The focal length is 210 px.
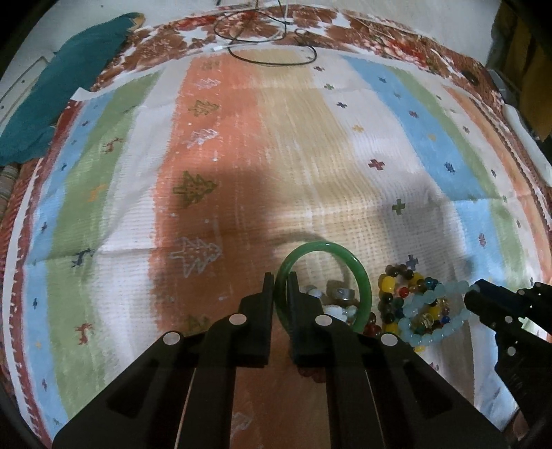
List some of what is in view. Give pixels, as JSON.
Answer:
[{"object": "green bangle", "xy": [362, 276]}, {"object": "black cable", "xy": [273, 40]}, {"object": "teal cloth", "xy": [69, 76]}]

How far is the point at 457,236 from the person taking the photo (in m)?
0.178

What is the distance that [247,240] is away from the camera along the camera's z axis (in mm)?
175

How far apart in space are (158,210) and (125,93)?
33.3 cm

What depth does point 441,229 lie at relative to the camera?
0.596 feet

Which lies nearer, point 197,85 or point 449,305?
point 449,305

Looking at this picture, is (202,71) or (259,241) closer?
(259,241)

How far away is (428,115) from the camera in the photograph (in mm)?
283

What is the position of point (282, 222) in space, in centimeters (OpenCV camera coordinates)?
(0.2, -0.4, 18.2)

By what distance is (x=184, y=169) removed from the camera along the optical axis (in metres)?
0.198

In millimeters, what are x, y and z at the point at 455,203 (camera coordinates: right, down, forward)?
(211, -28, 188)

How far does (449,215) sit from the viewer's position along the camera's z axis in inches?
7.22

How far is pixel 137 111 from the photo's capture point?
0.243 metres

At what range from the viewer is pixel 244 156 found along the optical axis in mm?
209

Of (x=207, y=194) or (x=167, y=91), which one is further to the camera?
(x=167, y=91)

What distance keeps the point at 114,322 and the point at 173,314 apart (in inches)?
2.60

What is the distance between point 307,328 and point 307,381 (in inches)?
3.70

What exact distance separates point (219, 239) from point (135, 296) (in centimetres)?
9.2
